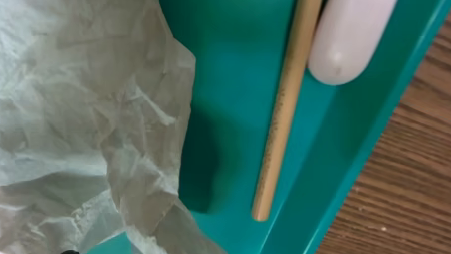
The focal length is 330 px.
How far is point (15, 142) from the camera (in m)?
0.091
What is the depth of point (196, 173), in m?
0.137
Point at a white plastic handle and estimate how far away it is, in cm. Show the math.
Location: (362, 1)
Endpoints: (323, 9), (381, 34)
Apparent size = √((381 - 323)² + (34 - 9)²) = 63 px
True size ≈ 2.1 cm
Distance from the camera = focal length · true size / apparent size = 330 · 2.1 / 63 = 11.0 cm
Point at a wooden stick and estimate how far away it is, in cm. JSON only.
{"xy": [271, 168], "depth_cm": 13.3}
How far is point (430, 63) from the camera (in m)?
0.124
